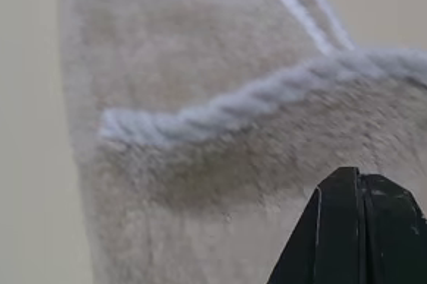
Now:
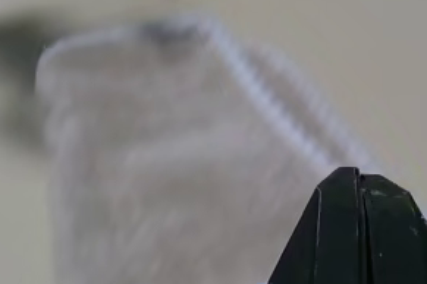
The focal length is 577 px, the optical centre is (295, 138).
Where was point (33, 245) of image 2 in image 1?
[40, 40]
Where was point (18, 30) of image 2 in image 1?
out of view
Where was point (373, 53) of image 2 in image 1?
out of view
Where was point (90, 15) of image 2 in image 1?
out of view
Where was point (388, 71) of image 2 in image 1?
out of view
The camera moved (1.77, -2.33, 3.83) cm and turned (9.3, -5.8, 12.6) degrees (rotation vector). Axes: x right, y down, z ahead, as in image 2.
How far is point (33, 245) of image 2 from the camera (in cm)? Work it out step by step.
Same point in image 1: (40, 40)
Lens distortion: small
Without the rotation = (40, 40) rotated by (-9.3, 5.8, -12.6) degrees = (104, 185)
Shift in x = 104 - 33 = 71 px
Pixels from centre = 104 - 295 = -191 px
Depth = (focal length * move right - pixels from centre * move ahead) / shift = (577 * 1.77 - (-191) * 3.83) / 71 = (1021.29 - (-731.53)) / 71 = 1752.82 / 71 = 24.7 cm
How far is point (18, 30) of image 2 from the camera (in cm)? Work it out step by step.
Same point in image 1: out of view, so can't triangulate
Depth by eye: about 42.5 cm
